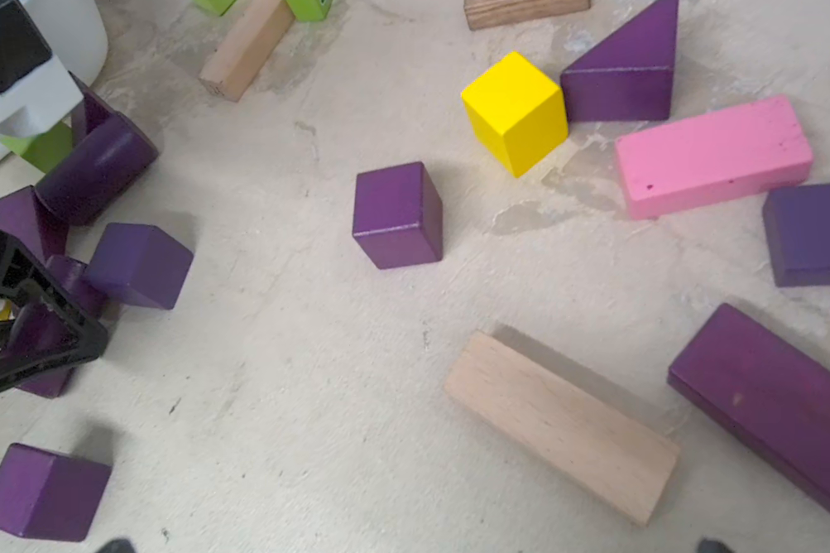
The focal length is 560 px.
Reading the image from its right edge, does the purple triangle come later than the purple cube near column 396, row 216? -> No.
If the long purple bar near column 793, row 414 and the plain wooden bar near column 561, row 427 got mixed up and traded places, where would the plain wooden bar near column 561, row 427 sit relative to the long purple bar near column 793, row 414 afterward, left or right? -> Right.
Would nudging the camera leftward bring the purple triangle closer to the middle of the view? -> No.
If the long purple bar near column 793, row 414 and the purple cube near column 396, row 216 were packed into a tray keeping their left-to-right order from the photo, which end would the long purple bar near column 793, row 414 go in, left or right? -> Right.
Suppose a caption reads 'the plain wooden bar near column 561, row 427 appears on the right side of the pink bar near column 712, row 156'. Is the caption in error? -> Yes.
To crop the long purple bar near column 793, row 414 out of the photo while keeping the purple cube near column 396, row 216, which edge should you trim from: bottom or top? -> Bottom.
